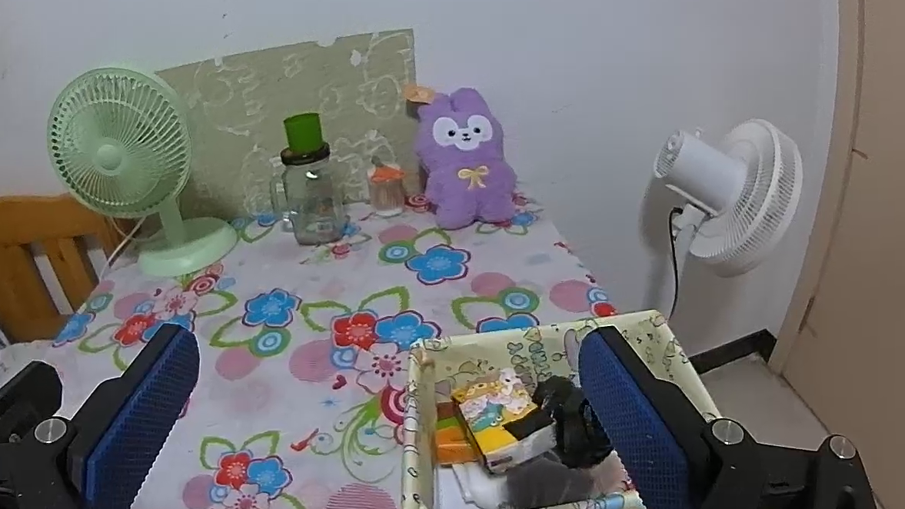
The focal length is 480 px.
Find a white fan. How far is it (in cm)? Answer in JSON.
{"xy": [739, 187], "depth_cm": 63.8}
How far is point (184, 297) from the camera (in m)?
0.597
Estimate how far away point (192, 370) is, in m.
0.103
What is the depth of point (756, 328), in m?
1.074
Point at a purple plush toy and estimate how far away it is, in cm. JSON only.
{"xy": [470, 184], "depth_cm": 67.2}
